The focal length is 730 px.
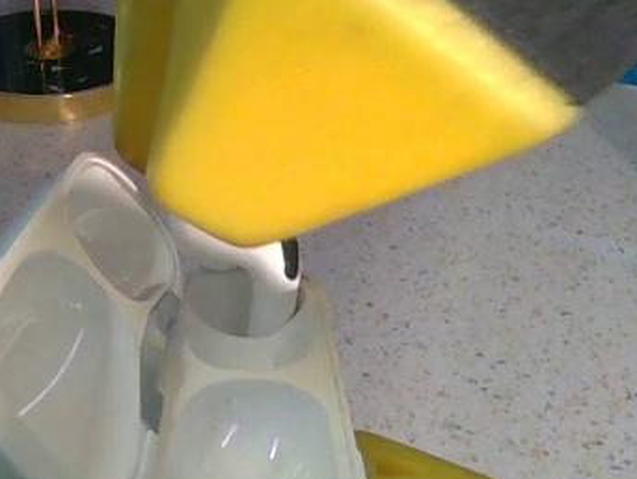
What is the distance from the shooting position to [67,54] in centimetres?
51.0

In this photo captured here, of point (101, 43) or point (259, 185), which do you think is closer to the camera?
point (259, 185)

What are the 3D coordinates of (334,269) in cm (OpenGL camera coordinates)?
(0.7, -1.6, -38.9)

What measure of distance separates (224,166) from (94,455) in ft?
0.09

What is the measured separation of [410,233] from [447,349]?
86 mm

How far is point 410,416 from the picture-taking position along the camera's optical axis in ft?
1.05

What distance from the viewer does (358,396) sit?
0.33 meters

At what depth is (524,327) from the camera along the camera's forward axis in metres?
0.37

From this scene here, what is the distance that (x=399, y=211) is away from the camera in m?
0.44

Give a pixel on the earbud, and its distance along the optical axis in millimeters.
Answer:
[272, 269], 79 millimeters

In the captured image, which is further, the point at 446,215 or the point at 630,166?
the point at 630,166

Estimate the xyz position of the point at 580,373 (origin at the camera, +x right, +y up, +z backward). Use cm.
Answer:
(12.0, -6.2, -35.3)

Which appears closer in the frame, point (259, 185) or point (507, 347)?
point (259, 185)

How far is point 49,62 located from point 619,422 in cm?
41.6

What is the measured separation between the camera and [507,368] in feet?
1.15

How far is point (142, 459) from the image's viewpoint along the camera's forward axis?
0.06 m

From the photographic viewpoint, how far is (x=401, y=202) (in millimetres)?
443

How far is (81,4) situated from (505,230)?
1.422 feet
